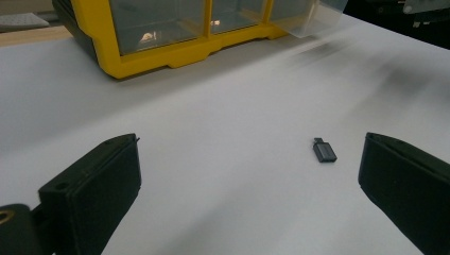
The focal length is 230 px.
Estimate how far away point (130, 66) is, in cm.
23.9
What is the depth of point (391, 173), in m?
0.076
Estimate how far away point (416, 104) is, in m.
0.294
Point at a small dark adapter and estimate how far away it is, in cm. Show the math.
Pixel: (324, 151)
Opposite edges: (317, 138), (329, 162)
Size in the image = sqrt((329 - 317)^2 + (162 - 138)^2) = 27 px
Real size: about 2.5 cm
Distance from the camera = focal length * real size / size in the image = 230 * 2.5 / 27 = 21.3 cm
